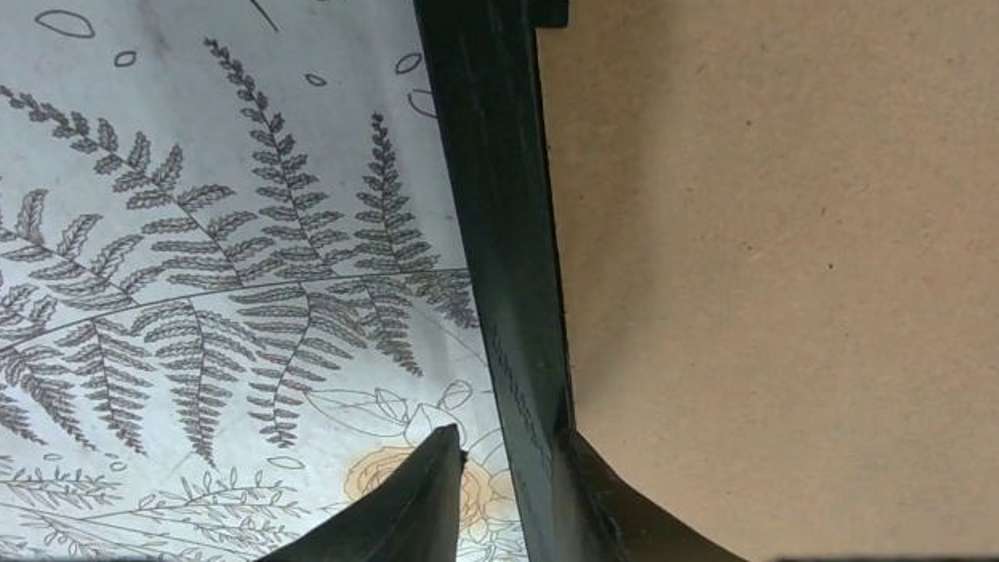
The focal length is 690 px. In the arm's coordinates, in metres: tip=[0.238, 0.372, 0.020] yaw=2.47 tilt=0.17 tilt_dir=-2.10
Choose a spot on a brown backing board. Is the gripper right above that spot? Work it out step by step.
Brown backing board: at (868, 146)
Going straight down, the gripper lands at: (507, 408)
Gap right in the picture ≈ 0.060 m
Gap up in the picture ≈ 0.064 m
Picture right, in the arm's axes = (cos(yaw), sin(yaw)) = (cos(2.47), sin(2.47)) = (-0.783, 0.622)
Picture up, in the arm's axes = (-sin(yaw), cos(yaw)) = (-0.622, -0.783)
Move = gap right × picture right + gap up × picture up = 0.060 × (-0.783, 0.622) + 0.064 × (-0.622, -0.783) = (-0.087, -0.013) m
New position = tip + move = (0.238, 0.372) + (-0.087, -0.013) = (0.151, 0.359) m
Distance to move = √((-0.087)² + (-0.013)²) = 0.088 m
Lined up (within 0.02 m)? 0.088 ≥ 0.02, so no
